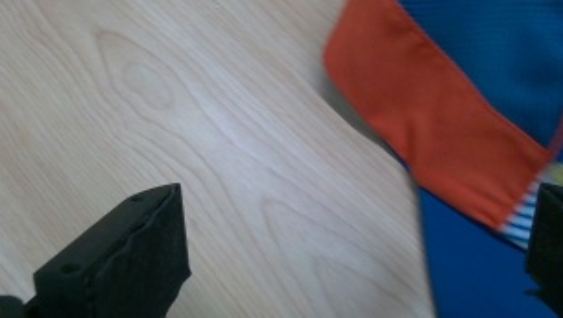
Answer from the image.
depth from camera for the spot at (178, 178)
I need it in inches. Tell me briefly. Roughly 6.1 inches from the viewpoint.
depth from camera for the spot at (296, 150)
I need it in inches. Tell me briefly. Roughly 6.2 inches from the viewpoint.
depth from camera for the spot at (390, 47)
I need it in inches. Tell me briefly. Roughly 5.5 inches from the viewpoint.
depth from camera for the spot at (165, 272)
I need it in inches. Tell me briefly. Roughly 3.3 inches from the viewpoint.
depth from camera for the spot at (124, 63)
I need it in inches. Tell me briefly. Roughly 6.7 inches from the viewpoint.
